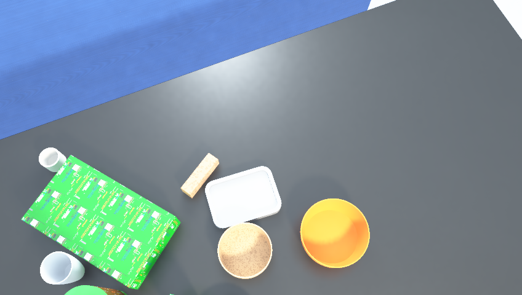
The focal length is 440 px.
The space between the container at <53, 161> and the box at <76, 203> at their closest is 0.024 m.
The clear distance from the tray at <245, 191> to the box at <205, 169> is 0.010 m.
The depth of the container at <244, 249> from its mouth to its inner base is 0.038 m.
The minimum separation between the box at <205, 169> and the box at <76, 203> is 0.046 m.
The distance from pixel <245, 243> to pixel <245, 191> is 0.090 m.
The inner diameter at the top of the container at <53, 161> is 0.030 m.
